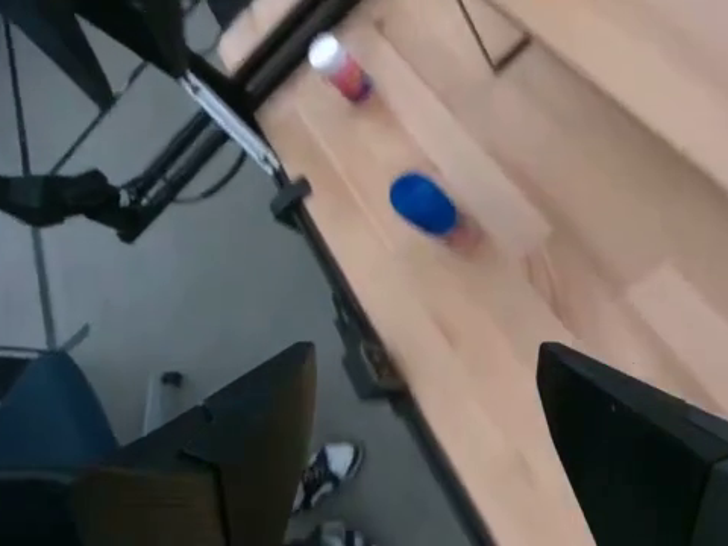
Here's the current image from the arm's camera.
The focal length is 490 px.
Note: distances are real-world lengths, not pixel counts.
[request] how far is it the spot at pixel (434,389) to the spot at pixel (240,232)
[reply] Measured point to point, the spot at pixel (434,389) and the spot at pixel (240,232) are 154.2cm apart.
[request] how far is it the spot at pixel (32,197) to the spot at pixel (534,211)
[reply] Measured point to point, the spot at pixel (32,197) and the spot at pixel (534,211) are 63.9cm apart.
[request] how far is it the spot at pixel (727,335) to the spot at pixel (376,73)
[reply] Measured point to point, the spot at pixel (727,335) and the spot at pixel (376,73) are 45.1cm apart.
[request] How far into the scene is the spot at pixel (32,197), counting from the camera?
[reply] The camera is separated from the spot at pixel (32,197) by 67.0cm.
[request] The spot at pixel (434,389) and the spot at pixel (240,232): which one is nearer to the camera?
[reply] In the comparison between the spot at pixel (434,389) and the spot at pixel (240,232), the closer to the camera is the spot at pixel (434,389).
[request] Find the distance between the spot at pixel (727,335) and the camera.
[reply] Measured from the camera, the spot at pixel (727,335) is 34.3cm away.
[request] Can you tell how far the spot at pixel (713,172) is from the camera?
[reply] The distance between the lens and the spot at pixel (713,172) is 24.5cm.
[request] What's the distance to the spot at pixel (376,73) from the camera position?
[reply] The distance between the lens and the spot at pixel (376,73) is 59.1cm.
